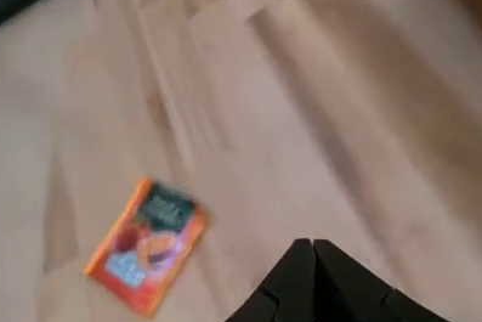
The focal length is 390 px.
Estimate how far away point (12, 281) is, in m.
0.282
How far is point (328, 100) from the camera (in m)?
0.260
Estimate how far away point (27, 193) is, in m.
0.318
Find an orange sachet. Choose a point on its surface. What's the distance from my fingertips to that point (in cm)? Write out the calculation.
Where the fingertips would meet: at (319, 253), depth ≈ 10.9 cm
Orange sachet: at (142, 252), depth ≈ 25.4 cm
Ahead = object depth - fingertip depth = 25.4 - 10.9 = 14.5 cm
Right of the fingertips ≈ -10.0 cm
Down from the fingertips ≈ 2.4 cm
Distance = sqrt(ahead^2 + right^2 + down^2) = sqrt(14.5^2 + (-10.0)^2 + 2.4^2) = 17.8 cm
